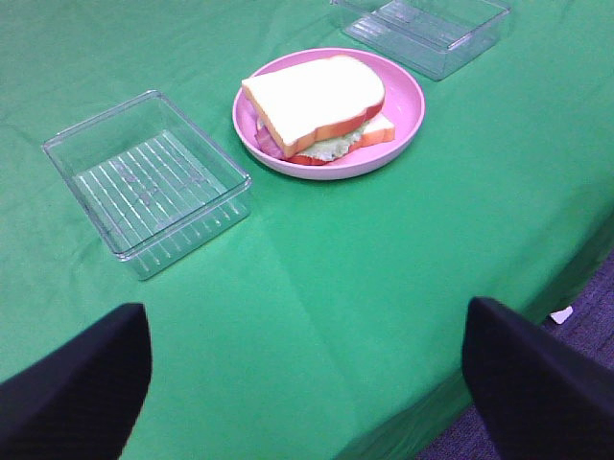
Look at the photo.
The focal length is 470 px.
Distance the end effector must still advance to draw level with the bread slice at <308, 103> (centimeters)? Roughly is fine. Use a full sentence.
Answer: Counting only the direction the gripper points, the bread slice at <308, 103> is ahead of the jaw tips by 39 cm.
